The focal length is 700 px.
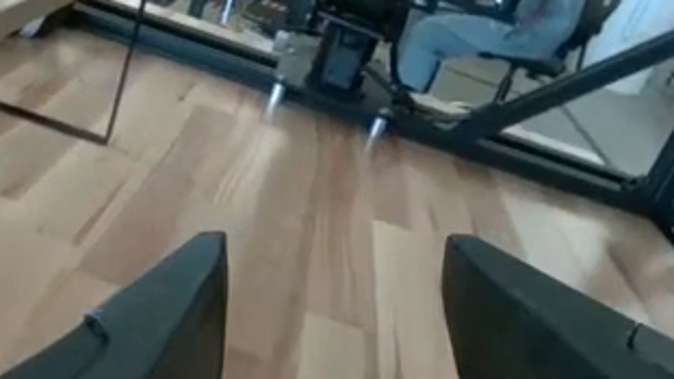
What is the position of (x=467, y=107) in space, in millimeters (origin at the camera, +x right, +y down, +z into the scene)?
(134, -87, 742)

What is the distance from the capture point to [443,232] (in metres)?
0.554

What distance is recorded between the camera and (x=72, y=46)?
630 mm

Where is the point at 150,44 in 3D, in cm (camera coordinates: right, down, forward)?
(-18.8, -14.6, 68.7)

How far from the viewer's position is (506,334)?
8.7cm

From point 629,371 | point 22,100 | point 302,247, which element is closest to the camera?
point 629,371

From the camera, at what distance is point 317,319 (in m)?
0.401

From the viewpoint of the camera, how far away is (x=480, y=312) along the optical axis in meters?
0.094

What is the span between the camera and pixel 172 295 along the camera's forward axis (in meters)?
0.081

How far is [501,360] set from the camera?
0.089m

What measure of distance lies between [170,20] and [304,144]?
0.786 feet

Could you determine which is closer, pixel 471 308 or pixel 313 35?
pixel 471 308

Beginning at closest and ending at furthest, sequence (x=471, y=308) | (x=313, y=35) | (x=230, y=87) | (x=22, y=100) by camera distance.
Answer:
1. (x=471, y=308)
2. (x=22, y=100)
3. (x=230, y=87)
4. (x=313, y=35)

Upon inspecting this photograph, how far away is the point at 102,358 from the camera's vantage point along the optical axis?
6.5 centimetres

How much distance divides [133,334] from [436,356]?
0.357m

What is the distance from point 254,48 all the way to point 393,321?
42.0cm

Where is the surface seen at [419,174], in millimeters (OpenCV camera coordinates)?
(73, -15, 643)

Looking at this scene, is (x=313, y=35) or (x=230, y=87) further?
(x=313, y=35)

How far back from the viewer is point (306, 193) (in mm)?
534

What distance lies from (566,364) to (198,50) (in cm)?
65.6

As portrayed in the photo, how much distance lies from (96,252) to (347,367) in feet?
0.490

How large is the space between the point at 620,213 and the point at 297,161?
36.4 centimetres

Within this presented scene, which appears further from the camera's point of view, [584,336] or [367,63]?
[367,63]
